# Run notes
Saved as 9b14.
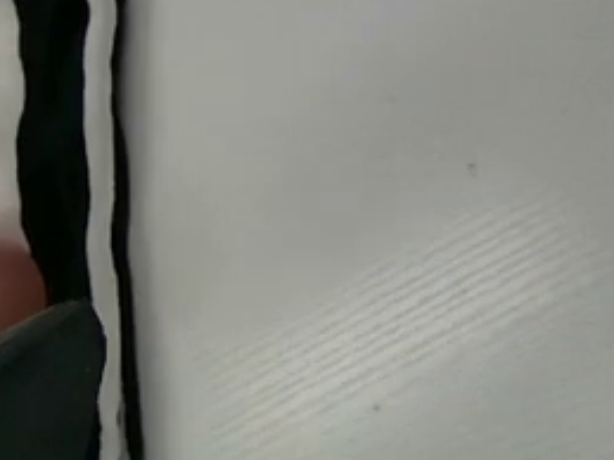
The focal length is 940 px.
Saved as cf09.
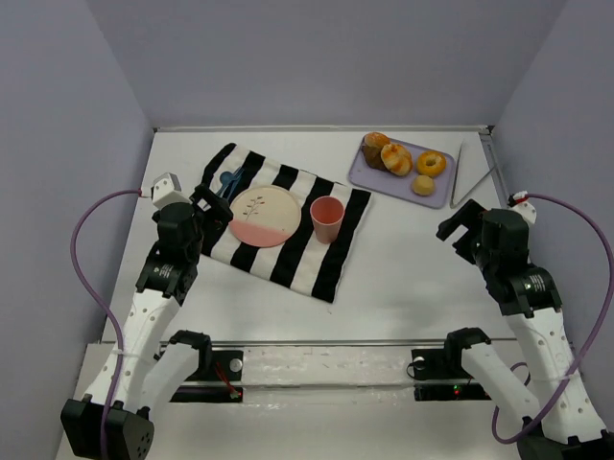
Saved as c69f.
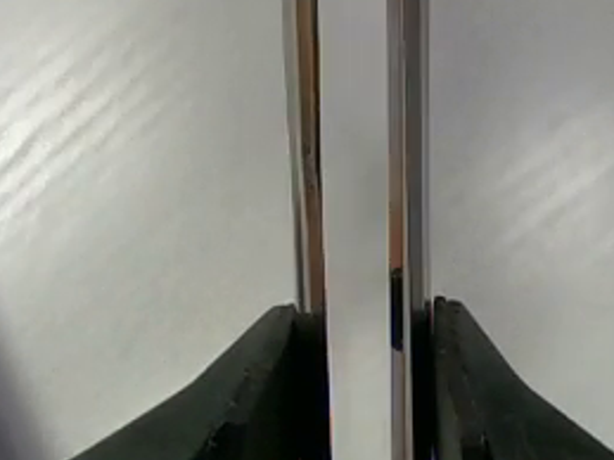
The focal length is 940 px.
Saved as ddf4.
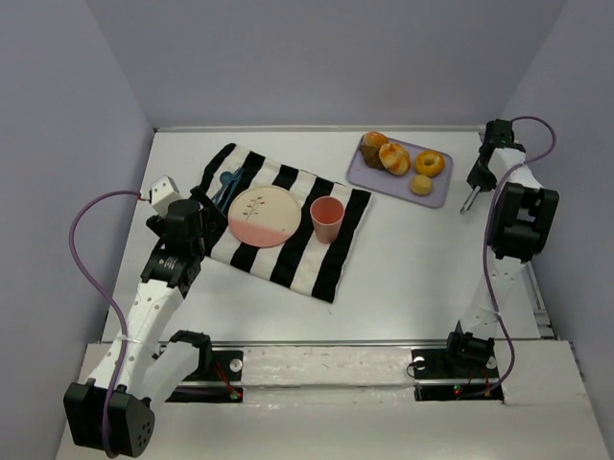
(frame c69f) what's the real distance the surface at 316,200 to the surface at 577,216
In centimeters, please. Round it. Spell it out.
five centimetres
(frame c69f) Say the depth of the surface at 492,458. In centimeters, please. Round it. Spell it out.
eight centimetres
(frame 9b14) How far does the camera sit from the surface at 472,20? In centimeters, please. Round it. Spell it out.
thirty-six centimetres
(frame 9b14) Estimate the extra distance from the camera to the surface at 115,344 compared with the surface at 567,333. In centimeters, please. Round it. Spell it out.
nine centimetres
